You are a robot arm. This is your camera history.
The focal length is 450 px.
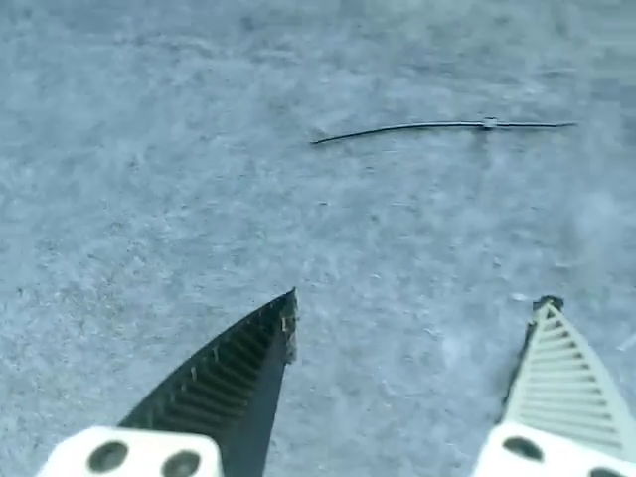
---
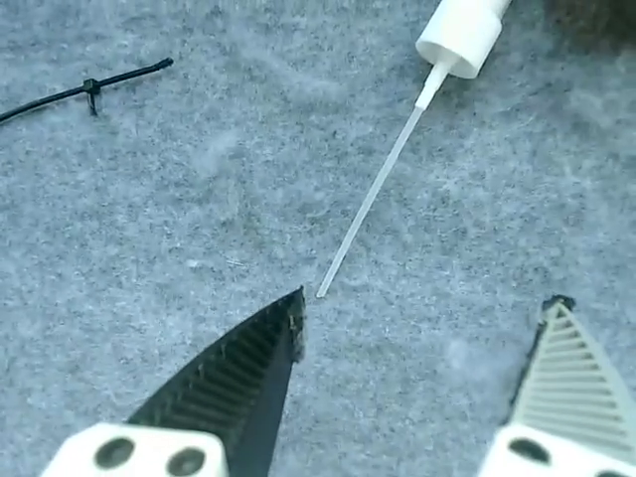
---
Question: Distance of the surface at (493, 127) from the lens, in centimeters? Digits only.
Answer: 16.1

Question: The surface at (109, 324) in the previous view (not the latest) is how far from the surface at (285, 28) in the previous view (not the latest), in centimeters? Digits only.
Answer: 17.8

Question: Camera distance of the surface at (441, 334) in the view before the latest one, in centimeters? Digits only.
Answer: 21.2

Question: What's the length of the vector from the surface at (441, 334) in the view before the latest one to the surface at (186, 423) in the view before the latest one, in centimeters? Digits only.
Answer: 15.2

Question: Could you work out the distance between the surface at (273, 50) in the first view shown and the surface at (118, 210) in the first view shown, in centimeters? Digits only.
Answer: 11.1

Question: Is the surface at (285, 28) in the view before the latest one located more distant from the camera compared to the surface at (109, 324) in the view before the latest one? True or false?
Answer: False

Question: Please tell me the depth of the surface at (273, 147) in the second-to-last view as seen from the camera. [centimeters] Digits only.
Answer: 20.5

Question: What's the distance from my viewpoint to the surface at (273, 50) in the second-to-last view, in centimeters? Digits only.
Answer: 19.5

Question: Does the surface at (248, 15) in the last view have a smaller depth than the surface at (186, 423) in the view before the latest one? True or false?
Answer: False

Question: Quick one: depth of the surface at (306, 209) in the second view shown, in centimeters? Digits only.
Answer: 17.4

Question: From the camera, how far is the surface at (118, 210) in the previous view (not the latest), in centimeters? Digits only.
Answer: 22.9

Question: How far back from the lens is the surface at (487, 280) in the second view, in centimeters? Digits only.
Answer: 17.2

